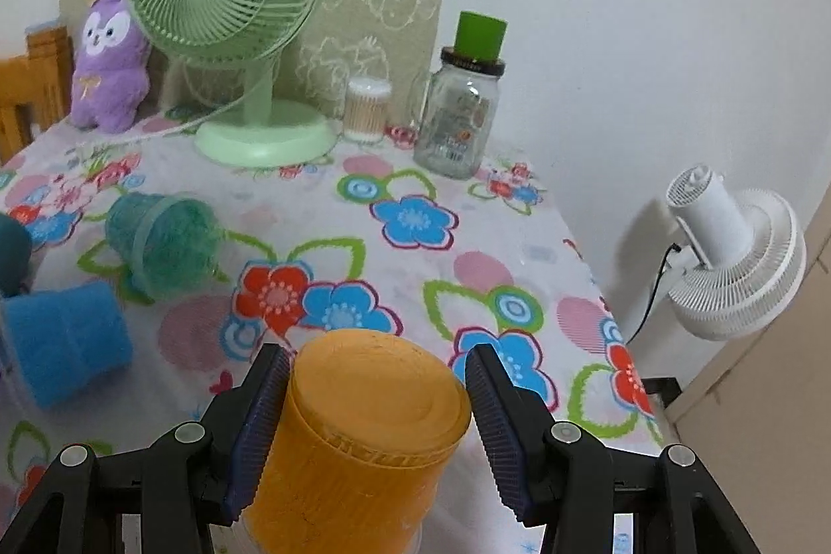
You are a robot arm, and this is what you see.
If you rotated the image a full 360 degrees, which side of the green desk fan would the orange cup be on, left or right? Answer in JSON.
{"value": "right"}
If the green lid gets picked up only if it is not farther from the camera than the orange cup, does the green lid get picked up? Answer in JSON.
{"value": "no"}
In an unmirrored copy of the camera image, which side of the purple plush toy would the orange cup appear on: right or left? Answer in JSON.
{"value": "right"}
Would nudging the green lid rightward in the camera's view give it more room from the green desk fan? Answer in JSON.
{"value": "yes"}
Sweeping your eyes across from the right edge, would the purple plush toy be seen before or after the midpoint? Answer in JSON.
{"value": "after"}
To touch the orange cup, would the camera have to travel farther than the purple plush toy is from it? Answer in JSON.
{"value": "no"}
